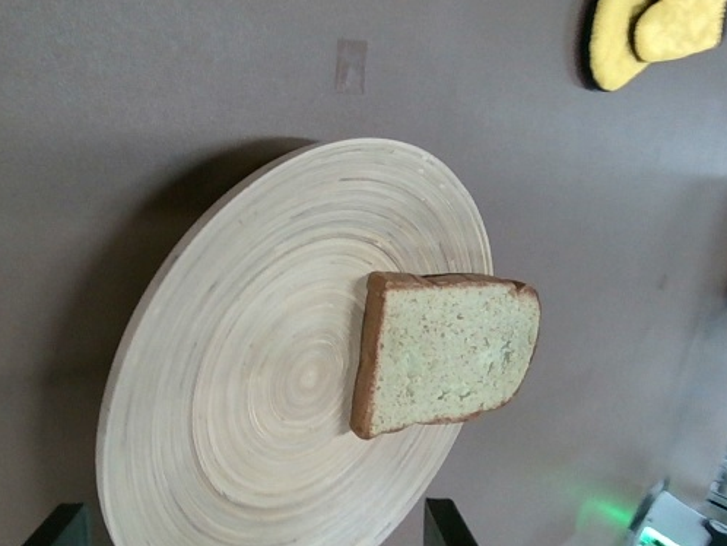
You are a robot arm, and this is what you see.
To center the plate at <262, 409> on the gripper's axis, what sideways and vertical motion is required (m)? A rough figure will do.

It's 0.01 meters to the left and 0.02 meters down.

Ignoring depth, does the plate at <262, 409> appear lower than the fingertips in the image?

No.

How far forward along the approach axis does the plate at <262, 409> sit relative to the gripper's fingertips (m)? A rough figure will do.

It's 0.18 meters.

